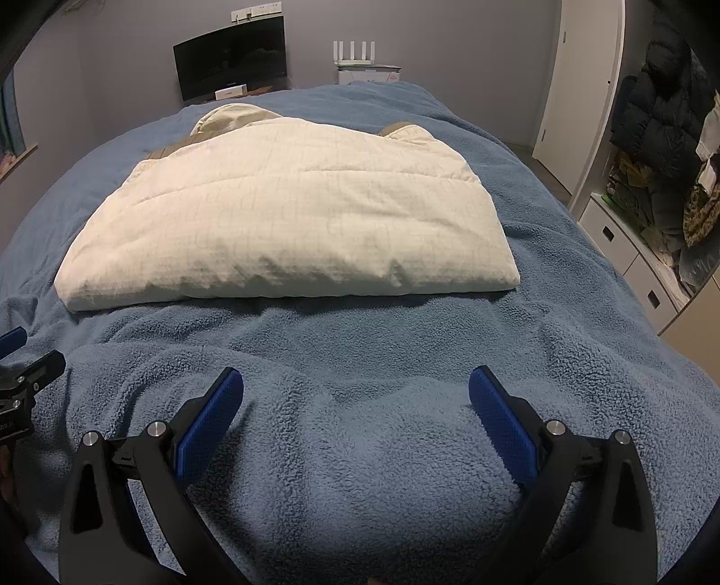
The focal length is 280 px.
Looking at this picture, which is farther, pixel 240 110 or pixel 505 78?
pixel 505 78

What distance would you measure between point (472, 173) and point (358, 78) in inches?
59.13

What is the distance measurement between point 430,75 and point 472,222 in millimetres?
1849

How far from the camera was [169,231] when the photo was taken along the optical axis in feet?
0.73

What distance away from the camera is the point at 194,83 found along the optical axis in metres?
1.06

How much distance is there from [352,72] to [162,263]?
5.395 ft

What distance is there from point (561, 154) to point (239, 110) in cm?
219.5

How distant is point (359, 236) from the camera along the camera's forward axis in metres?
0.23

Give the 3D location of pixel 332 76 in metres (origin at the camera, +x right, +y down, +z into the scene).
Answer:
(-0.167, -1.335, 1.334)

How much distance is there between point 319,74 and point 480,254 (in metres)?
1.72

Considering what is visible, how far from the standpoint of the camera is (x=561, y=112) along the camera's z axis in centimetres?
132.2

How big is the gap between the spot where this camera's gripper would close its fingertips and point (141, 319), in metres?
0.21

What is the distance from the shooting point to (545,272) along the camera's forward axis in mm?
272

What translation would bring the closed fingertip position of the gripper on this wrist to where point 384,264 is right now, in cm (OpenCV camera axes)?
(1.9, -5.9, 9.9)

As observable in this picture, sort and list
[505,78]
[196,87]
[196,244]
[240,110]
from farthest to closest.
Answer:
[505,78], [196,87], [240,110], [196,244]

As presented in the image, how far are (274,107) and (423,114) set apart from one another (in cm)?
39.7

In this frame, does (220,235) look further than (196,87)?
No

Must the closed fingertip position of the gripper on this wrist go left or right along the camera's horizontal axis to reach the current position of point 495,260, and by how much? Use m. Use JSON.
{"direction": "right", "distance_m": 0.130}

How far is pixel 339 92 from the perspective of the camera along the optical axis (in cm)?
69.1

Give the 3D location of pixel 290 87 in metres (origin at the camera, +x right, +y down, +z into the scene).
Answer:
(-0.429, -1.266, 1.337)

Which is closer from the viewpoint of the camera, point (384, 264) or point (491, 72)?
point (384, 264)

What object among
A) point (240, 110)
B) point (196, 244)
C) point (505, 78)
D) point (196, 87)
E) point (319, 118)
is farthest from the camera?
point (505, 78)

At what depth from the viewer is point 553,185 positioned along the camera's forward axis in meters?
1.54

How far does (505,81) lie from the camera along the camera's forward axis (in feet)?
4.72

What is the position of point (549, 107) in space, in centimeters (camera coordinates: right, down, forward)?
(150.4, -145.6, 142.3)

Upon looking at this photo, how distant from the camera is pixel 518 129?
178.9 cm
